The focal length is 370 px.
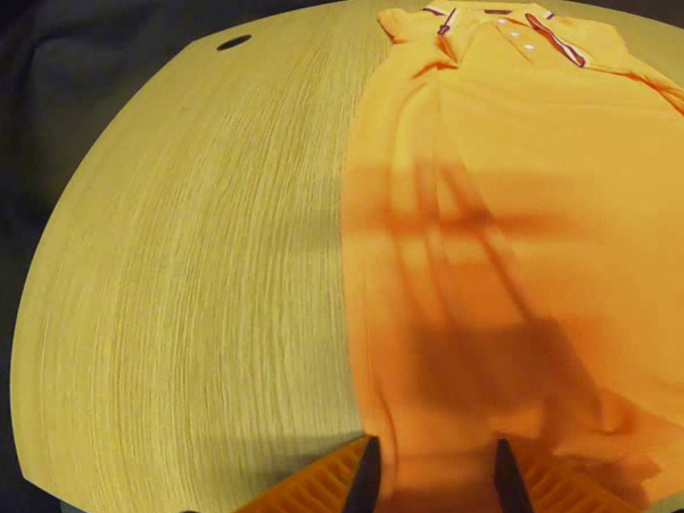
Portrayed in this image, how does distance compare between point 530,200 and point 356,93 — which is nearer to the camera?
point 530,200

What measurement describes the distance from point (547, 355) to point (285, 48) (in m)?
0.48

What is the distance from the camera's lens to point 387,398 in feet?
0.47

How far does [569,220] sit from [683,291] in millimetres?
79

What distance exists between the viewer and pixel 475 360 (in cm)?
14.2

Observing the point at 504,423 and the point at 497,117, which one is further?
the point at 497,117

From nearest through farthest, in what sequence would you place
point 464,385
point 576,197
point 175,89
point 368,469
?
point 368,469
point 464,385
point 576,197
point 175,89

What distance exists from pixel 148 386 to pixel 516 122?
0.995 feet

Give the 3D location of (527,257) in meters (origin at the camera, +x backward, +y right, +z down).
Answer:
(-0.161, 0.090, -0.001)

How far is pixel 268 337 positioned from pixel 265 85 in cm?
29.2

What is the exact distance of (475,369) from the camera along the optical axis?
5.50 inches

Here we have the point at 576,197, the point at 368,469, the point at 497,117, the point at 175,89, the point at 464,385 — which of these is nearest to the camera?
the point at 368,469

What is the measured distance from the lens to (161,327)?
0.20 meters

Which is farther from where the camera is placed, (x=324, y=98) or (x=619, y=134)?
(x=324, y=98)

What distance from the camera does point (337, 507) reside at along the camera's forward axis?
3.32 inches

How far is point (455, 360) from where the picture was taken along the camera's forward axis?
0.14 meters

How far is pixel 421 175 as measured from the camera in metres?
0.21

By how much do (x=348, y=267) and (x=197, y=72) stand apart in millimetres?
462

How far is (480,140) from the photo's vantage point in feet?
0.70

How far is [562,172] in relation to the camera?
0.18 m

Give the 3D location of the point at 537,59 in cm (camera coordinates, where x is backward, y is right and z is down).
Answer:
(-27.1, 17.0, -22.9)

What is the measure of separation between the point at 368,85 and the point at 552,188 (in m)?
0.19

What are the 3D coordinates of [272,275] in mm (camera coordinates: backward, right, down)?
(-198, -38, 11)
